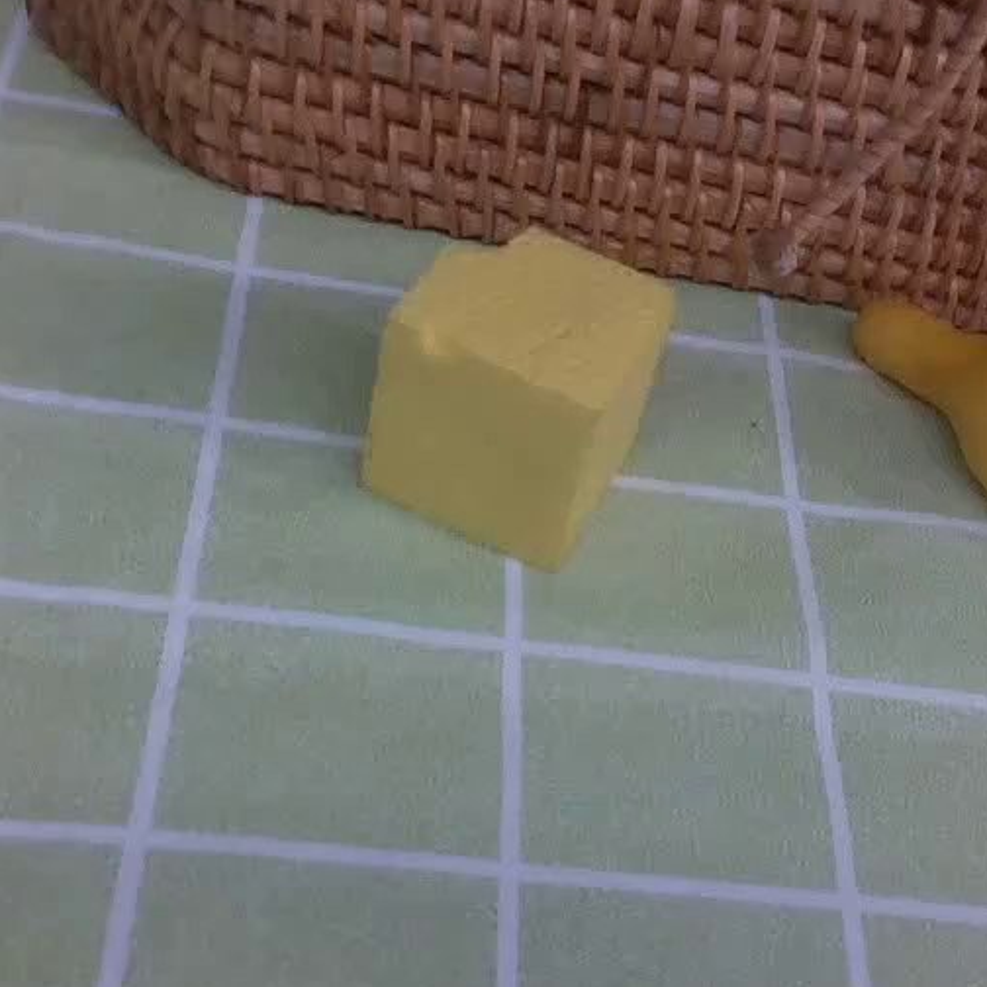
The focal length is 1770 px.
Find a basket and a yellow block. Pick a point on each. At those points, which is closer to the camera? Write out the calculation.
Basket: at (976, 69), depth ~ 28.1 cm
Yellow block: at (521, 343), depth ~ 25.0 cm
Compare the depths: 25.0 < 28.1
Answer: yellow block
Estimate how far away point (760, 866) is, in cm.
24.7
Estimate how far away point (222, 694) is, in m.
0.240
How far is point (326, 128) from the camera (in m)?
0.291
